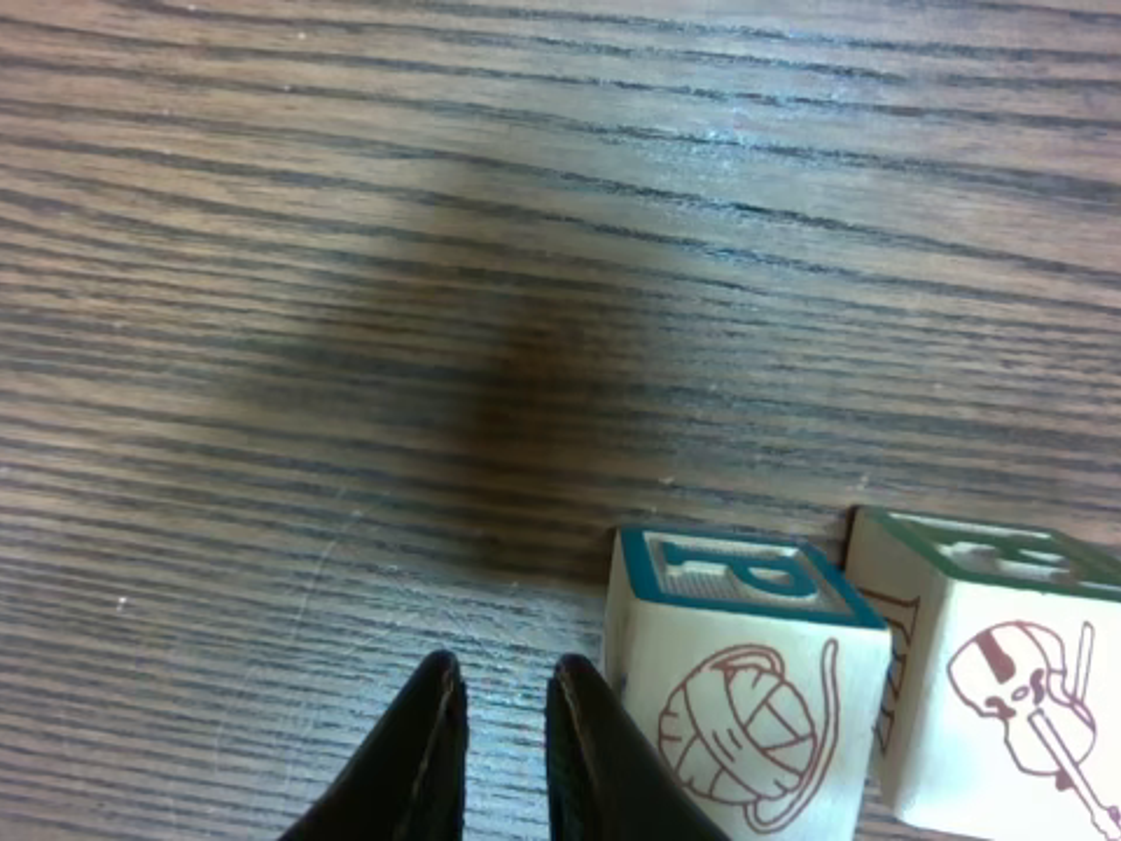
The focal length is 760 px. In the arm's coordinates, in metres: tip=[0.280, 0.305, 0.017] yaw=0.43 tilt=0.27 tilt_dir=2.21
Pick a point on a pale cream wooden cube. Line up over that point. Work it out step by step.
Pale cream wooden cube: at (1031, 739)
Going straight down, the gripper lands at: (510, 616)
Offset right in the picture ~ 0.059 m
Offset up in the picture ~ 0.002 m
Picture right, in the arm's axes = (cos(yaw), sin(yaw)) = (cos(0.43), sin(0.43)) = (0.909, 0.417)
Picture up, in the arm's axes = (-sin(yaw), cos(yaw)) = (-0.417, 0.909)
Move = offset right * picture right + offset up * picture up = 0.059 * (0.909, 0.417) + 0.002 * (-0.417, 0.909) = (0.053, 0.026) m
Goal = tip + move = (0.280, 0.305) + (0.053, 0.026) = (0.333, 0.331) m
Distance to move = sqrt(0.053**2 + 0.026**2) = 0.059 m
Lined up before the move (within 0.02 m)? 0.059 >= 0.02, so no
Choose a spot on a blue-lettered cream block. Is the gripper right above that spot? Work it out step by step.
Blue-lettered cream block: at (746, 638)
Going straight down, the gripper lands at: (510, 616)
Offset right in the picture ~ 0.028 m
Offset up in the picture ~ 0.013 m, after correcting for the viewing angle (in raw pixels, the point is below the landing spot)
Picture right, in the arm's axes = (cos(yaw), sin(yaw)) = (cos(0.43), sin(0.43)) = (0.909, 0.417)
Picture up, in the arm's axes = (-sin(yaw), cos(yaw)) = (-0.417, 0.909)
Move = offset right * picture right + offset up * picture up = 0.028 * (0.909, 0.417) + 0.013 * (-0.417, 0.909) = (0.020, 0.023) m
Goal = tip + move = (0.280, 0.305) + (0.020, 0.023) = (0.300, 0.328) m
Distance to move = sqrt(0.020**2 + 0.023**2) = 0.030 m
Lined up (within 0.02 m)? 0.030 >= 0.02, so no
